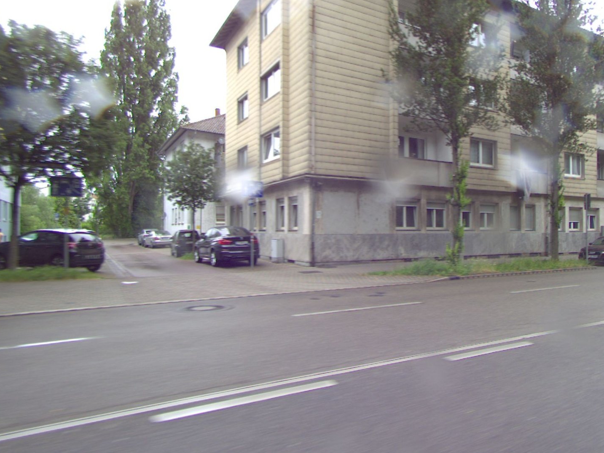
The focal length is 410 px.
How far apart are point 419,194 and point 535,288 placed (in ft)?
31.3

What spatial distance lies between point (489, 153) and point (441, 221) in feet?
15.3

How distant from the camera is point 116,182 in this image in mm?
53193

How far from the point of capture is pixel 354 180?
1745 cm

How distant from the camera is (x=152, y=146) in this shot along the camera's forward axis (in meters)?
56.2

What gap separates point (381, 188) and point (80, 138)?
37.8 feet

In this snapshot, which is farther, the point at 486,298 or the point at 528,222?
the point at 528,222

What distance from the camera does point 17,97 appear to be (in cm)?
1151

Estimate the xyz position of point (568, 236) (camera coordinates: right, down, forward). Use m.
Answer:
(16.43, 0.61, 24.80)

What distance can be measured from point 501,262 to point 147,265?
47.2 feet

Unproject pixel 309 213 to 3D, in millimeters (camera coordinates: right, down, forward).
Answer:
(297, -485, 16495)

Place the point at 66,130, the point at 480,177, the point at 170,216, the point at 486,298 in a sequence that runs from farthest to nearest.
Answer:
the point at 170,216
the point at 480,177
the point at 66,130
the point at 486,298

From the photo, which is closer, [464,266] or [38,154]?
[38,154]

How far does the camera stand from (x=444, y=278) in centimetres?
1254

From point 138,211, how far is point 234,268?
46216 mm

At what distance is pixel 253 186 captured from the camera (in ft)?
51.6

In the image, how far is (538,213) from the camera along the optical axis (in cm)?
2334

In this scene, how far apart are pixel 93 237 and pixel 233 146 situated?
12.4 m

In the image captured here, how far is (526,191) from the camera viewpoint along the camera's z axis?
22645 millimetres

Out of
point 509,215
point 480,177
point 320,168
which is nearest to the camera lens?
point 320,168

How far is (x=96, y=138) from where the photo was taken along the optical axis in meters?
13.1

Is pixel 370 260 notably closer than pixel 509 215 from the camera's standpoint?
Yes

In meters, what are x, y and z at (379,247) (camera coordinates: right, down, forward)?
(3.42, 0.90, 18.09)
